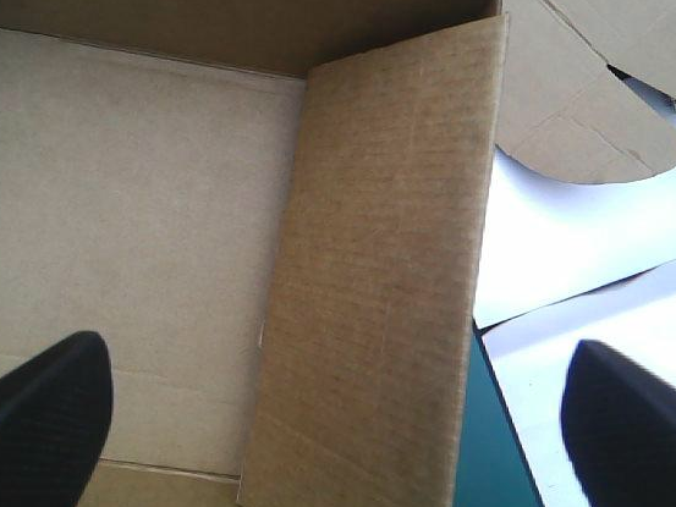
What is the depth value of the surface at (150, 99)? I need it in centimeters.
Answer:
28 centimeters.
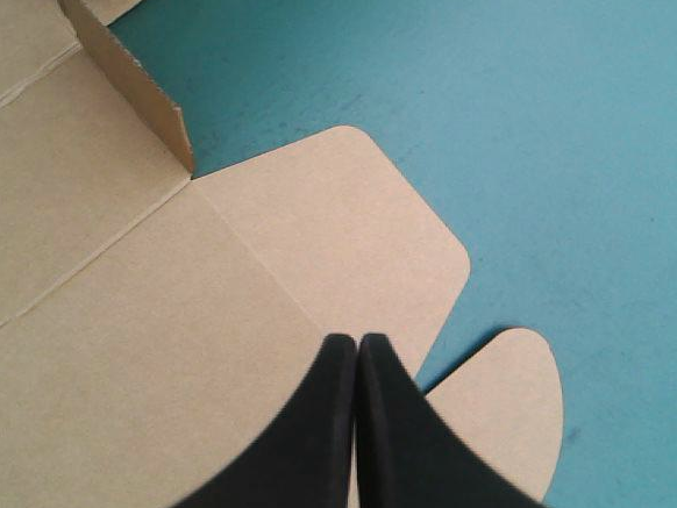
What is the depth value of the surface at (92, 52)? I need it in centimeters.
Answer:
32 centimeters.
